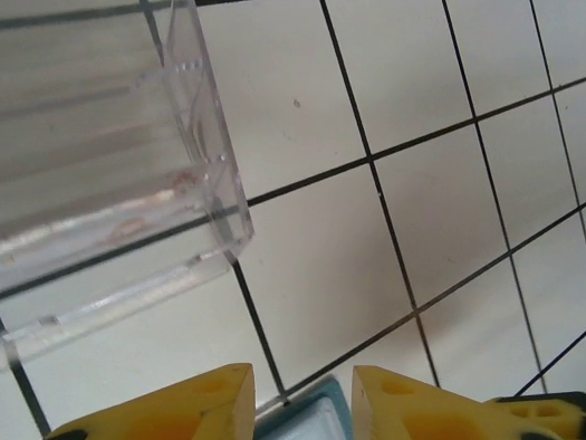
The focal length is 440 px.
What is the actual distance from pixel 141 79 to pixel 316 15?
0.351 feet

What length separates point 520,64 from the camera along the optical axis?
1.098 feet

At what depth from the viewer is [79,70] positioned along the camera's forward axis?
188 mm

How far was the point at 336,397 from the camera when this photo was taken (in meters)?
0.241

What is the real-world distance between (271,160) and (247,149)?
14 mm

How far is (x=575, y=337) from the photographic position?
358 millimetres

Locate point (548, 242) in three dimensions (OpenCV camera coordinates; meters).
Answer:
(0.202, 0.018, 0.344)

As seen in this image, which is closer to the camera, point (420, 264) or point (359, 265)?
point (359, 265)

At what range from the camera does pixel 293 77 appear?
23.8 cm

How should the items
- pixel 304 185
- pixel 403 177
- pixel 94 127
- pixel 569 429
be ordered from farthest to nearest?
pixel 403 177 → pixel 304 185 → pixel 94 127 → pixel 569 429

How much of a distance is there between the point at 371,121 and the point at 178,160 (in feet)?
0.389

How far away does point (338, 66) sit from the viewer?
0.829 ft

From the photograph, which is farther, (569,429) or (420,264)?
(420,264)

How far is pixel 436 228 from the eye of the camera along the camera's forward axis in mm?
286

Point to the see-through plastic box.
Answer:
(76, 144)

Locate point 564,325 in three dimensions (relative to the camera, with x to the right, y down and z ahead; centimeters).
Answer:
(21.9, 8.5, 35.1)

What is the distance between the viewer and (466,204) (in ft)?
0.981

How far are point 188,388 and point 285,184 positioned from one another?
0.163 metres
